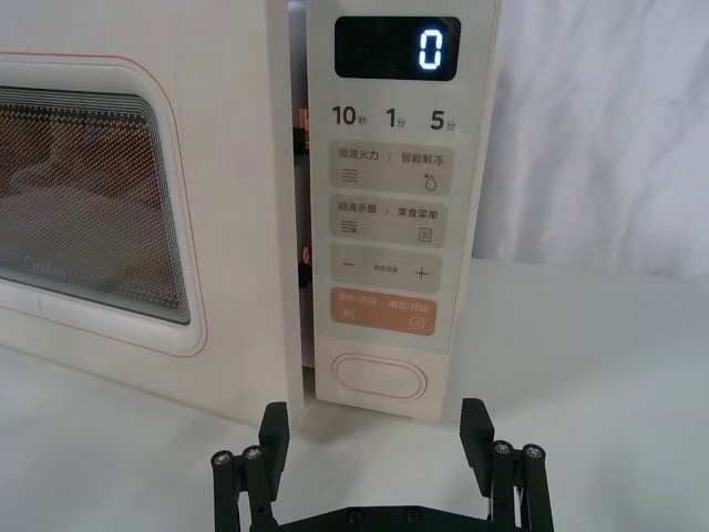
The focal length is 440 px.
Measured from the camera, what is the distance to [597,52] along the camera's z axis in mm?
481

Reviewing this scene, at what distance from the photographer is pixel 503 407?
11.86 inches

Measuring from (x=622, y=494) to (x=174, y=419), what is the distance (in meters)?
0.272

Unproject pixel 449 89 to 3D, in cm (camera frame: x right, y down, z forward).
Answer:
(4.1, -7.6, 18.5)

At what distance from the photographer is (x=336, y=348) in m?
0.260

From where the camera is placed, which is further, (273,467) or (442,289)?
(442,289)

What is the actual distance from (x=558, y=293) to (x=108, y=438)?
0.411m

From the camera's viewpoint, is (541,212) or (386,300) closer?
(386,300)

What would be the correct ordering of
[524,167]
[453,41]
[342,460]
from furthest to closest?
[524,167], [342,460], [453,41]

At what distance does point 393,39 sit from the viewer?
7.12 inches

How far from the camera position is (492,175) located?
56.0 centimetres

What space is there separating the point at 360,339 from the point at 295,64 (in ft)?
0.485

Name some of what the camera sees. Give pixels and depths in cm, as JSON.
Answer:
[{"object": "button", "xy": [379, 376], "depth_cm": 26.1}]

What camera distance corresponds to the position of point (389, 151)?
202 mm

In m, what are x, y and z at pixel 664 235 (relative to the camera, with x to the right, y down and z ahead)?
(0.390, -0.042, 0.543)

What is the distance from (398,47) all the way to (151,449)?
0.259 meters

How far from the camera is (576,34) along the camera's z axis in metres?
0.478

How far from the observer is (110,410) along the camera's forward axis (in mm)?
289
